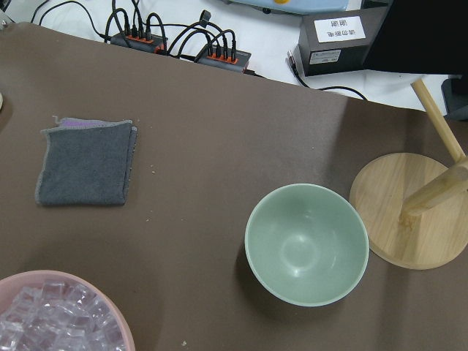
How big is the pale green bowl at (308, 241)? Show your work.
Real size ~ 13.3 cm
Opposite edges: (306, 183), (306, 306)
Apparent size = 306 - 183 = 123 px
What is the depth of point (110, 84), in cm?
52.8
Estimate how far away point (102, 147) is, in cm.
47.9
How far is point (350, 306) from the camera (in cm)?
39.7
